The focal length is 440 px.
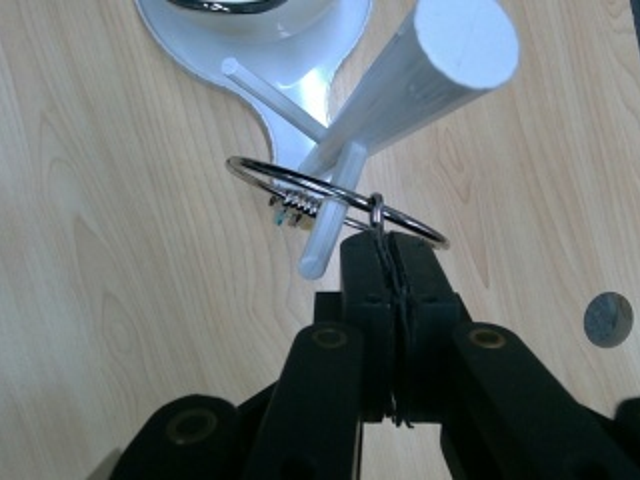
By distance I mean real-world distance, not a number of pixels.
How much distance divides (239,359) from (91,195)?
156mm

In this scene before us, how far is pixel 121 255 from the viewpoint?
313mm

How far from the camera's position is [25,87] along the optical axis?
0.300m

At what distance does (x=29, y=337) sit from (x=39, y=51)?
19.4 centimetres

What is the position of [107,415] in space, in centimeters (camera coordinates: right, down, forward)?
(-15.0, 12.4, 31.5)

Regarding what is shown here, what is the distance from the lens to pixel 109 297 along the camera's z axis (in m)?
0.312

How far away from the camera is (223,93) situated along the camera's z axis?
31.6cm

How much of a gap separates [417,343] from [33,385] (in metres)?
0.326

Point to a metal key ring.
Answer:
[357,203]

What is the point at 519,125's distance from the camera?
1.136 feet

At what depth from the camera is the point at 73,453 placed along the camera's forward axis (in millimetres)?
314

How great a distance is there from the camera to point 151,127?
311 mm

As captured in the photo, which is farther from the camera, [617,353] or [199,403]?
[617,353]

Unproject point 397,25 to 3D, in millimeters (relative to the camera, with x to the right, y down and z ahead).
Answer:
(60, -165, 330)

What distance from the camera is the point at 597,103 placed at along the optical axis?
1.162 ft

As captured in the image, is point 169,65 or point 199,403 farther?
point 169,65

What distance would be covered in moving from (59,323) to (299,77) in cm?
24.1
